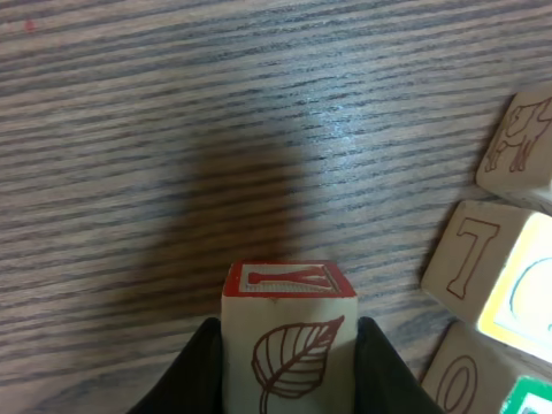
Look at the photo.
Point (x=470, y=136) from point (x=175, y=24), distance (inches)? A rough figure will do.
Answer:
3 in
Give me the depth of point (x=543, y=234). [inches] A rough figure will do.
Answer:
3 in
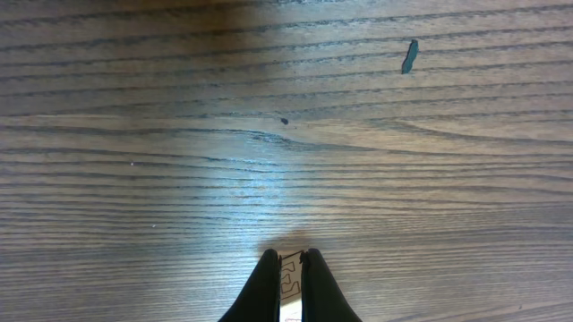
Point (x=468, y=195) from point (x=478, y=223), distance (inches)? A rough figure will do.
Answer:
1 in
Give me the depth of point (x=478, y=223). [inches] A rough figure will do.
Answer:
7 in
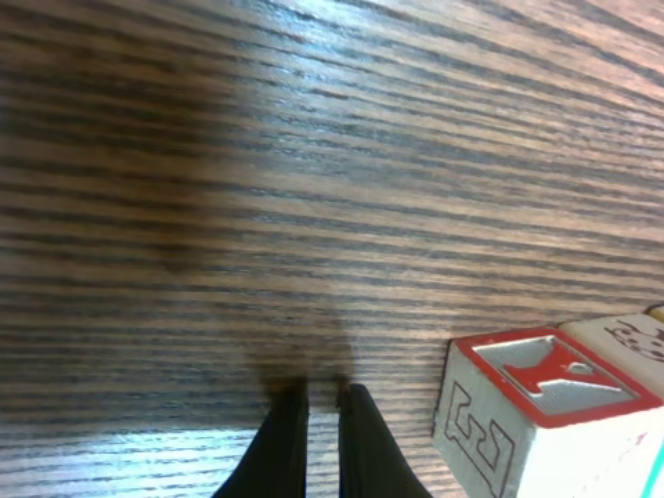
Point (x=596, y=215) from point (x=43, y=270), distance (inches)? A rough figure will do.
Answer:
4 in
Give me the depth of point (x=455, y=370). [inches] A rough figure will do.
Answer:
4 in
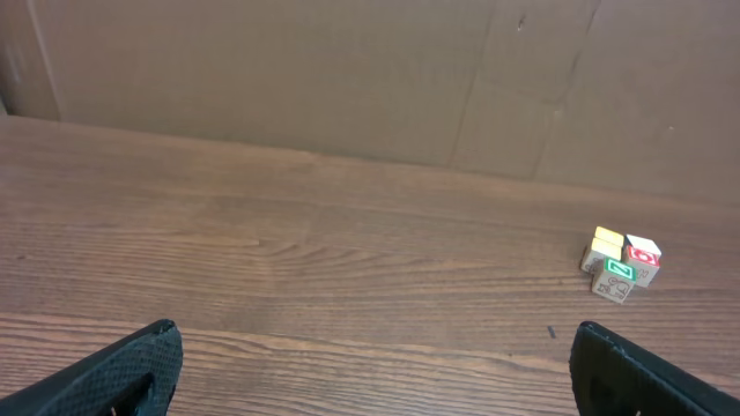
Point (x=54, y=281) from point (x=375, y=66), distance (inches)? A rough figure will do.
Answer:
18 in
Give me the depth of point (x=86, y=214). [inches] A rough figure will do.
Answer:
15 in
